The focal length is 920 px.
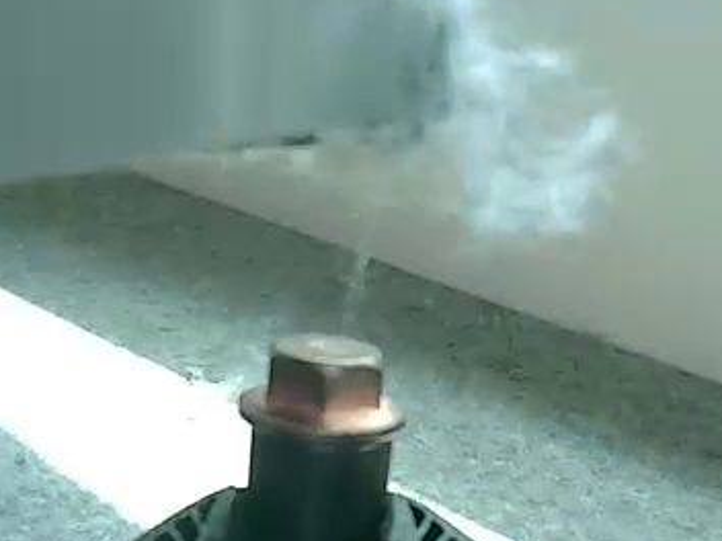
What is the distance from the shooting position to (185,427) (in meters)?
0.387

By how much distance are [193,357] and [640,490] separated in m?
0.212

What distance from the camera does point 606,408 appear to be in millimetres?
437

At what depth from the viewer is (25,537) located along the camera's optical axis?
1.038 feet

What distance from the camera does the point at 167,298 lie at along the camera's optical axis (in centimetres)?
49.9

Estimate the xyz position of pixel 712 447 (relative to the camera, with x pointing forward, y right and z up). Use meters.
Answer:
(0.415, 0.158, -0.080)

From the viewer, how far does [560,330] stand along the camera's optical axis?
0.509 m

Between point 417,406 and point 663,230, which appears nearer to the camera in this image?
point 417,406

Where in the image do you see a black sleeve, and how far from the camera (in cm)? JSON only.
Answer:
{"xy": [308, 464], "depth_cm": 11.0}

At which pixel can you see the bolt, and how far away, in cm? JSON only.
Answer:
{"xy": [321, 386], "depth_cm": 11.0}

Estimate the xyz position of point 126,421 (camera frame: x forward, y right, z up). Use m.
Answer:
(0.388, -0.100, -0.064)

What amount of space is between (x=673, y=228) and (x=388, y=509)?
1.254 feet

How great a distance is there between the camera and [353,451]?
0.111 m

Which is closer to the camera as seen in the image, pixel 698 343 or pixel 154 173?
pixel 698 343

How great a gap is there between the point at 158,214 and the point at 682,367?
0.336 meters

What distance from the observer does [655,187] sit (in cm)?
46.6

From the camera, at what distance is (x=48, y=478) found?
0.347 meters

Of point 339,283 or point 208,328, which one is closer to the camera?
point 208,328

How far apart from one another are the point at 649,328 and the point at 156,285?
0.267 meters
